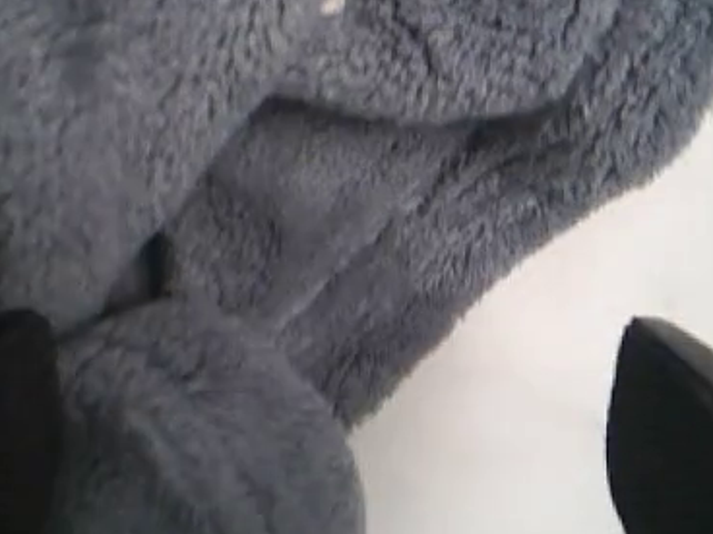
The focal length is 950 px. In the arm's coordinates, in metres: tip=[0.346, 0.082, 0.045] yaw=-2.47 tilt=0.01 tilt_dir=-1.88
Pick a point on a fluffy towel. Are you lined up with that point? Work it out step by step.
Fluffy towel: pixel (214, 55)
Where the gripper would land: (326, 292)
Gap right in the image ~ -0.016 m
Gap up in the image ~ 0.044 m
Image right, in the arm's axes = (cos(yaw), sin(yaw)) = (cos(-2.47), sin(-2.47)) = (-0.783, -0.622)
Image up, in the arm's axes = (-sin(yaw), cos(yaw)) = (0.622, -0.783)
Move = gap right * image right + gap up * image up = -0.016 * (-0.783, -0.622) + 0.044 * (0.622, -0.783) = (0.040, -0.024) m
Target = tip + move = (0.346, 0.082) + (0.040, -0.024) = (0.386, 0.058) m
Distance to move = sqrt(0.040**2 + (-0.024)**2) = 0.047 m
Lined up (within 0.02 m)? 0.047 >= 0.02, so no
